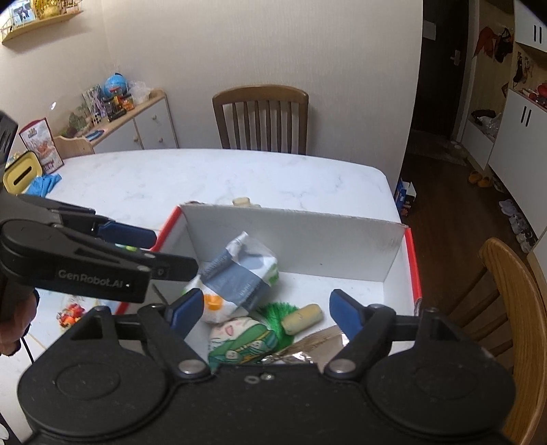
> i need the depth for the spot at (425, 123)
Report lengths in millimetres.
2231 millimetres
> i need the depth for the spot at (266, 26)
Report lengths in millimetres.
854 millimetres
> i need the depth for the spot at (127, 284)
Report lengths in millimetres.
117 millimetres
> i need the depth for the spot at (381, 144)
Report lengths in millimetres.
1161 millimetres
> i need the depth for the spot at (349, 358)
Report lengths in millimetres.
60 millimetres
